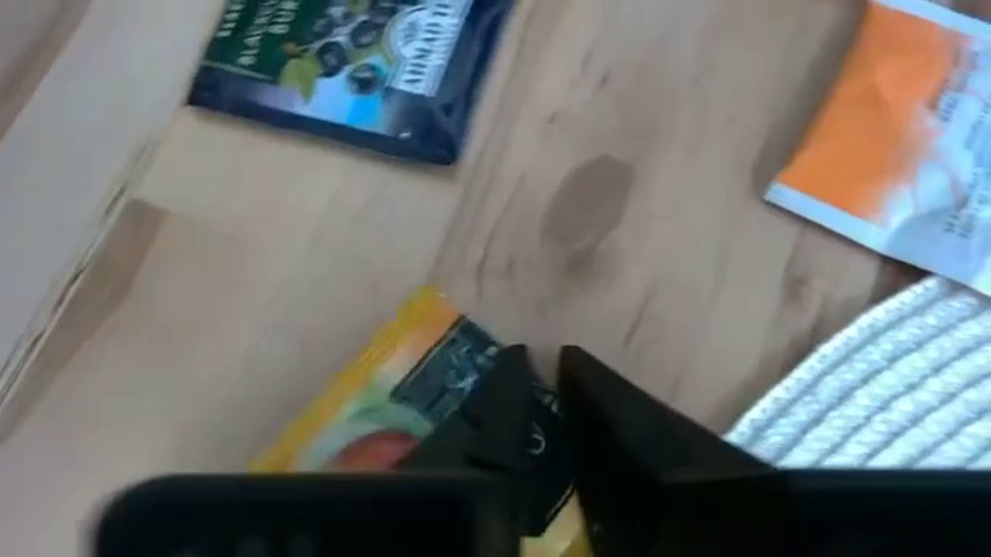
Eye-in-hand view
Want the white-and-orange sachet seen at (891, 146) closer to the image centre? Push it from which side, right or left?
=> Right
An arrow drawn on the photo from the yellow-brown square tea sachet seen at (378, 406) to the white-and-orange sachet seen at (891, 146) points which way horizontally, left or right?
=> Right
